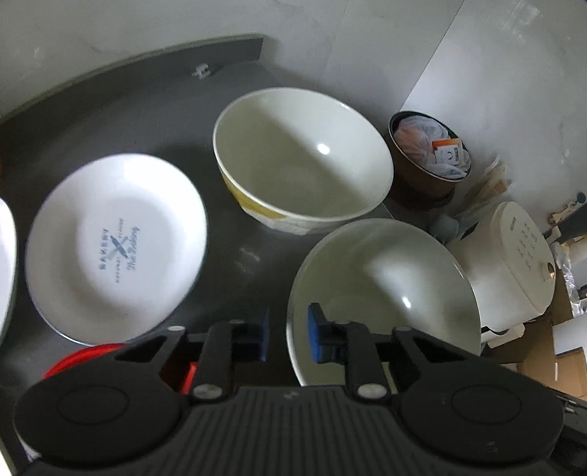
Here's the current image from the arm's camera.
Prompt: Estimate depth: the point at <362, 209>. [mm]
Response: 204

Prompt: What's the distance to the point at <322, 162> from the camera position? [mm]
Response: 299

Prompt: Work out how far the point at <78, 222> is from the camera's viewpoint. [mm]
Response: 214

